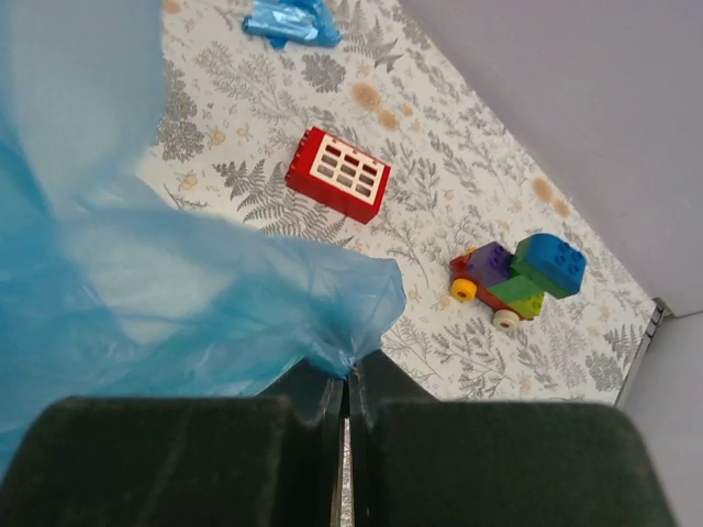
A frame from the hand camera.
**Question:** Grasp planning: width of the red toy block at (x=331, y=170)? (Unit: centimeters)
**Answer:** 7.1 cm

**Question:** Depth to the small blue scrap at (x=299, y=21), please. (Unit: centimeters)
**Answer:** 50.5 cm

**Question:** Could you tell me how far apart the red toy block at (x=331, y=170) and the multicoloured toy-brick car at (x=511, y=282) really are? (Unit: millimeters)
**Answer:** 220 mm

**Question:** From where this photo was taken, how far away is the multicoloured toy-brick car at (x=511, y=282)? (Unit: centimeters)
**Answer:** 44.9 cm

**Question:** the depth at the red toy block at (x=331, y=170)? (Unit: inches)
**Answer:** 17.4 in

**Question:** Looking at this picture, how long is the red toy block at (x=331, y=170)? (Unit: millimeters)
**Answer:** 100 mm

